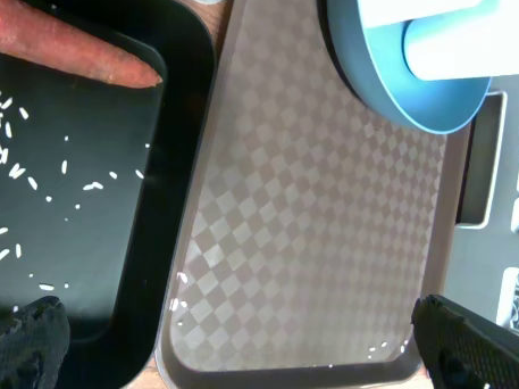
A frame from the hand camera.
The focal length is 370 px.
The light blue cup located at column 434, row 106, as compared with the black tray located at column 101, row 251, is found further to the right in the image.
The light blue cup located at column 434, row 106 is the target; the vertical direction the black tray located at column 101, row 251 needs to travel in the image is up.
The depth of the light blue cup located at column 434, row 106 relative to the black tray located at column 101, row 251, from the camera's perspective: farther.
